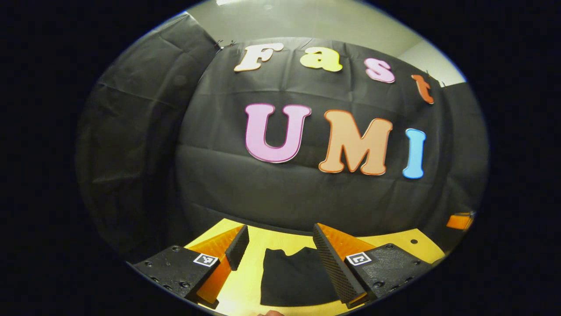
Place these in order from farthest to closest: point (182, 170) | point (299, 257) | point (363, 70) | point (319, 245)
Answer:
point (182, 170), point (363, 70), point (299, 257), point (319, 245)

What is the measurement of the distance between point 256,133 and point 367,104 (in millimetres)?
541

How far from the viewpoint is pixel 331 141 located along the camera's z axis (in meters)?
0.543

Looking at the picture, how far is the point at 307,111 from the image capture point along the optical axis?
0.538 metres

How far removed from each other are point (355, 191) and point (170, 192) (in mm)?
992

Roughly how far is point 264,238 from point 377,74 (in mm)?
1050

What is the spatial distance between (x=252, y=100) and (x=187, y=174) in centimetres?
56.8

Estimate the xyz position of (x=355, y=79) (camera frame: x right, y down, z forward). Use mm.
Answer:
(368, -443, 500)

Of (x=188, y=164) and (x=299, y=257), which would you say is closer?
(x=299, y=257)

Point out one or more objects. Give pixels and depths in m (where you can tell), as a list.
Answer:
- light wooden table (280,240): 0.460 m
- black garment (294,274)

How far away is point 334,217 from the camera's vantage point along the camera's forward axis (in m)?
0.550

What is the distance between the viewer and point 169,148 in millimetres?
589

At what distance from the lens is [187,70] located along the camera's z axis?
50.9 cm

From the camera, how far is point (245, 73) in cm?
61.0

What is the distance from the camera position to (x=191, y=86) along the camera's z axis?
61.5 centimetres

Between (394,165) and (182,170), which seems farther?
(182,170)

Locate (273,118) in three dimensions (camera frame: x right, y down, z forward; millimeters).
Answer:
(-29, -201, 577)

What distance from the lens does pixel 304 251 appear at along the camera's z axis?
0.387 m
